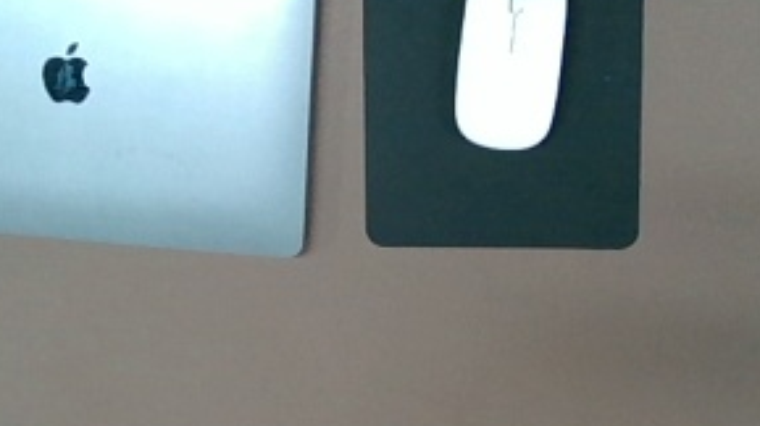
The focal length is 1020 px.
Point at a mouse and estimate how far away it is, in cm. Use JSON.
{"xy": [511, 59], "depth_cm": 58.8}
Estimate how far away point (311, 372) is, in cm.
64.2
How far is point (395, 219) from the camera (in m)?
0.623
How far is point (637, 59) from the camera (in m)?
0.597
